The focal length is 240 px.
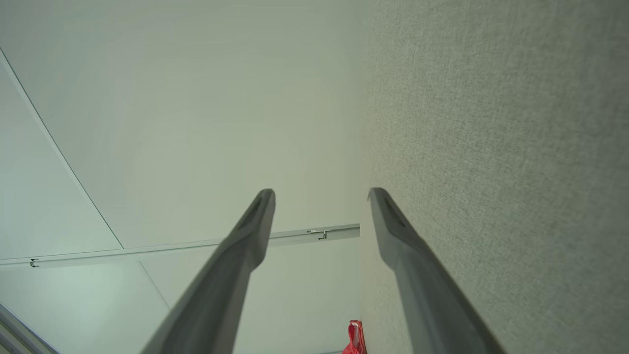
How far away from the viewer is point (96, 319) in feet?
3.368

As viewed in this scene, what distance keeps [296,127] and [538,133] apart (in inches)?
26.06

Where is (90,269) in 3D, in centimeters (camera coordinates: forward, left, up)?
(89.8, 85.6, -35.6)

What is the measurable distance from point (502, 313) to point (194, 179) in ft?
2.626

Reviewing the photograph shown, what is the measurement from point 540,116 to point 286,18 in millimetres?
631

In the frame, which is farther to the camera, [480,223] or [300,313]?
[300,313]

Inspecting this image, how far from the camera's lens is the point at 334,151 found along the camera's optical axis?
2.577 feet

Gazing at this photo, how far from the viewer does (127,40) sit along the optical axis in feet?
1.838

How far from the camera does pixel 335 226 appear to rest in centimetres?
94.6

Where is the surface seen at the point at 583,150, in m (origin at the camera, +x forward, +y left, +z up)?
(0.078, -0.091, 0.009)

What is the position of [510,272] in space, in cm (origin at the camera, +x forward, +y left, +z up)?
(11.6, -9.6, -4.7)

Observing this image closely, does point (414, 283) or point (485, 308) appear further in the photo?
point (485, 308)

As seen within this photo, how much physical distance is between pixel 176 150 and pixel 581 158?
80.9cm

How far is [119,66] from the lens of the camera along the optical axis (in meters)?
0.585

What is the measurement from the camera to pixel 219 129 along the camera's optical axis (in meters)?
0.699

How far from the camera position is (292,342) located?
1230mm

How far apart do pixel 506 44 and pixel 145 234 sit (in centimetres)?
103.7

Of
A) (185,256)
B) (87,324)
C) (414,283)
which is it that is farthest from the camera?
(87,324)

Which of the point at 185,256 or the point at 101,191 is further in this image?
the point at 185,256

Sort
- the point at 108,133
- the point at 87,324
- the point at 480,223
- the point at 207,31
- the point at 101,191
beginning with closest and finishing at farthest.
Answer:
the point at 480,223, the point at 207,31, the point at 108,133, the point at 101,191, the point at 87,324

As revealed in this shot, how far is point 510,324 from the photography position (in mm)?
122

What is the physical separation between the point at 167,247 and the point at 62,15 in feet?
2.374

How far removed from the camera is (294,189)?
83.6 cm
